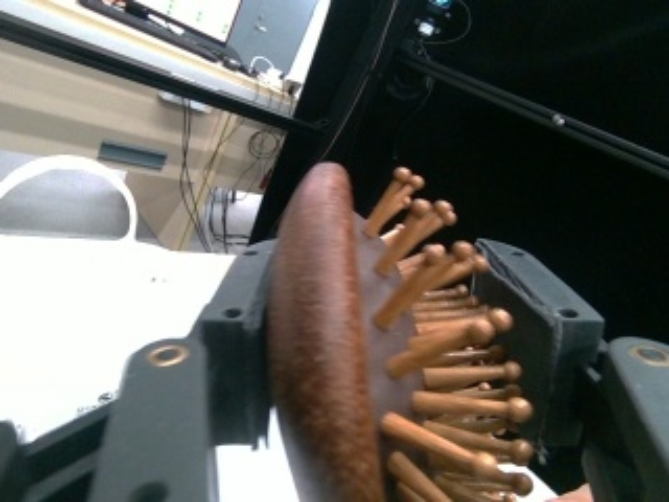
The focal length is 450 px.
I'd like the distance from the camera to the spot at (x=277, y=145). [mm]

It's roughly 1770 millimetres from the lens.

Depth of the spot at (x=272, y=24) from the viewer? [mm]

4792 millimetres or so.

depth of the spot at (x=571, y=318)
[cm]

The depth is 8 centimetres.

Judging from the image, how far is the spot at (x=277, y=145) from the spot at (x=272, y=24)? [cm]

365 centimetres or so.

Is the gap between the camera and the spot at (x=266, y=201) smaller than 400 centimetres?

yes

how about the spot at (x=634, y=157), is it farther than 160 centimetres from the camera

no

